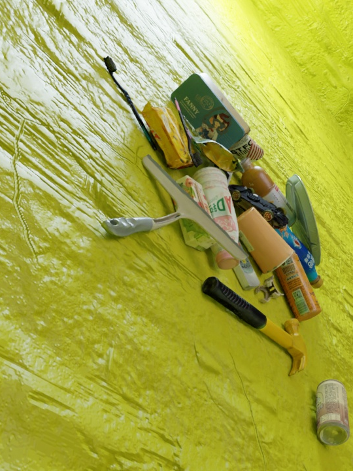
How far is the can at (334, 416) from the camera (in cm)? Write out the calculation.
Edge pixels: (331, 379), (333, 445)
Real size ≈ 12.2 cm
Apparent size = sqrt((333 - 331)^2 + (445 - 379)^2) = 66 px
Focal length ≈ 600 px
Depth = focal length * real size / apparent size = 600 * 12.2 / 66 = 110.9 cm
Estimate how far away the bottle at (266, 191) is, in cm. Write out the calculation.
Edge pixels: (242, 160), (294, 221)
Real size ≈ 18.7 cm
Apparent size = sqrt((294 - 242)^2 + (221 - 160)^2) = 80 px
Depth = focal length * real size / apparent size = 600 * 18.7 / 80 = 140.2 cm
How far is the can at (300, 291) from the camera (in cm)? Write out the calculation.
Edge pixels: (285, 261), (310, 318)
Real size ≈ 13.4 cm
Apparent size = sqrt((310 - 285)^2 + (318 - 261)^2) = 62 px
Depth = focal length * real size / apparent size = 600 * 13.4 / 62 = 129.7 cm
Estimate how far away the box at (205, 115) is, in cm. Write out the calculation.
Edge pixels: (184, 81), (234, 144)
Real size ≈ 17.3 cm
Apparent size = sqrt((234 - 184)^2 + (144 - 81)^2) = 80 px
Depth = focal length * real size / apparent size = 600 * 17.3 / 80 = 129.8 cm
